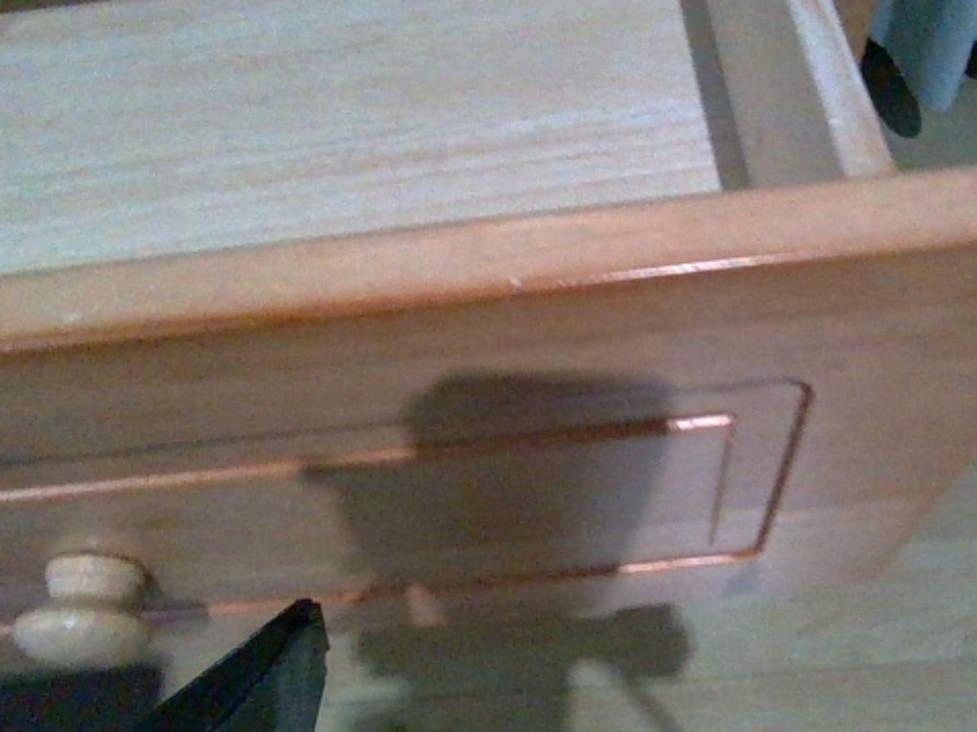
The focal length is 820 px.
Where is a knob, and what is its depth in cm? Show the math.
Location: (84, 604)
Edge pixels: (80, 555), (80, 665)
Size in the image = 665 - 555 = 110 px
Real size ≈ 2.2 cm
Distance from the camera = focal length * real size / size in the image = 820 * 2.2 / 110 = 16.4 cm
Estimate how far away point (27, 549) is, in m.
0.165
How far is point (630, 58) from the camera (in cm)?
29.2
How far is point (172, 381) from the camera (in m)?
0.120
